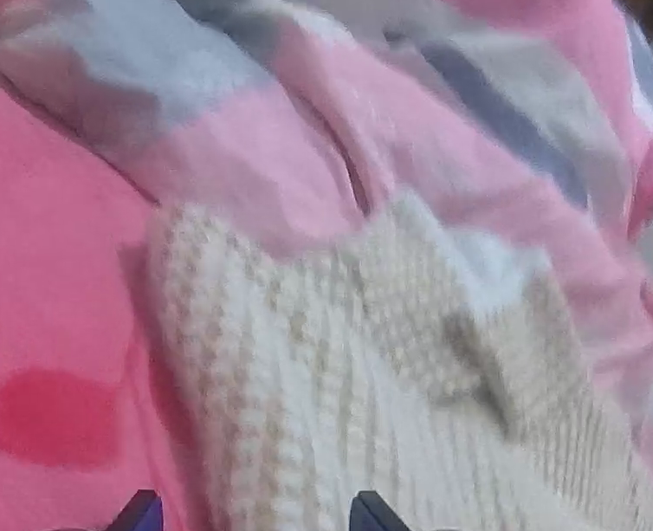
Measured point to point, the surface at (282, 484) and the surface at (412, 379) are 20 cm apart.
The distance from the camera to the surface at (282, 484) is 19 cm.
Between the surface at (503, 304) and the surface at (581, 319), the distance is 13 cm.
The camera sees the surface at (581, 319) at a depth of 53 cm.
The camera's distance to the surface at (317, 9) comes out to 53 cm.
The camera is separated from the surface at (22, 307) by 21 cm.
